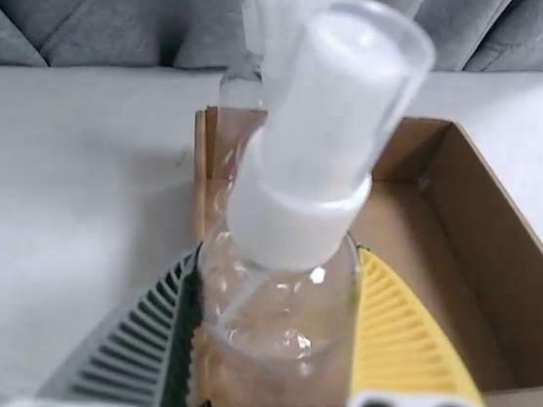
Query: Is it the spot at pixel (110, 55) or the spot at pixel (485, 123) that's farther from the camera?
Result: spot at pixel (485, 123)
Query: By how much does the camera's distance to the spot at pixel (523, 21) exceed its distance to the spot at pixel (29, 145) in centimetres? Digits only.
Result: 7.1
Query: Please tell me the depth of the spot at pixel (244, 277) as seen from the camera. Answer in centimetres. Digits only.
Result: 10.1
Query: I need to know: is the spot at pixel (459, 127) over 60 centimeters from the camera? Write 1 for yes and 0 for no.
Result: 0
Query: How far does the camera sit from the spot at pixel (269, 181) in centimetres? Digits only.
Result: 8.6
